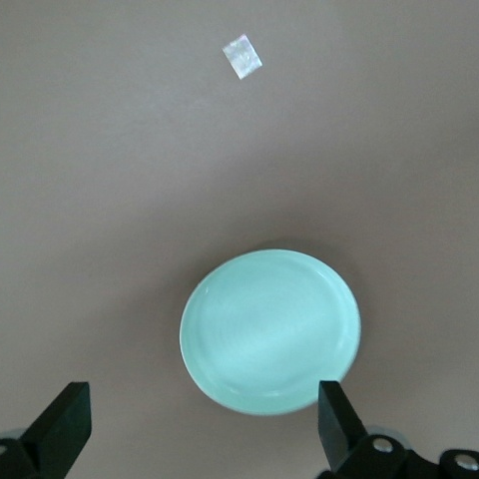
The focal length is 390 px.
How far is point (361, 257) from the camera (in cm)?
39.5
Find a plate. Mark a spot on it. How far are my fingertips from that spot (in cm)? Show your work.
Where the fingertips would meet: pixel (205, 390), depth ≈ 16.4 cm
Plate: pixel (269, 326), depth ≈ 40.5 cm
Forward = object depth - fingertip depth = 40.5 - 16.4 = 24.1 cm
Right of the fingertips ≈ 5.2 cm
Down from the fingertips ≈ 2.5 cm
Total distance = √(forward² + right² + down²) = √(24.1² + 5.2² + 2.5²) = 24.8 cm
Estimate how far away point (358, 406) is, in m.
0.441
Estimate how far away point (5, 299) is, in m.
0.384
